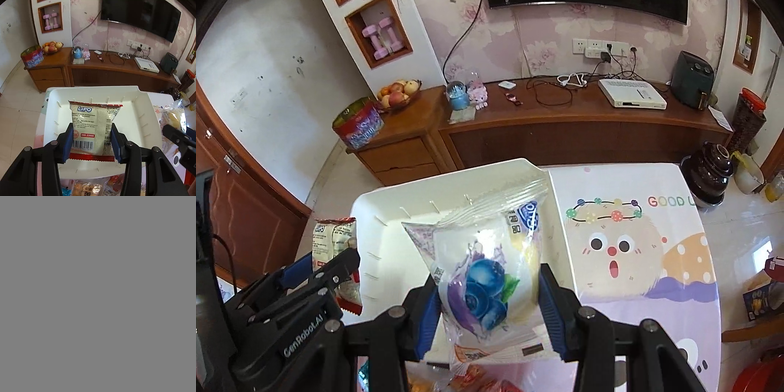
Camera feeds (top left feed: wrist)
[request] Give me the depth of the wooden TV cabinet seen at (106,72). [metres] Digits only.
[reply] 1.021
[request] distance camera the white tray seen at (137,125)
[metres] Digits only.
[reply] 0.304
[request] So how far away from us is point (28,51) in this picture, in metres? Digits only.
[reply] 0.715
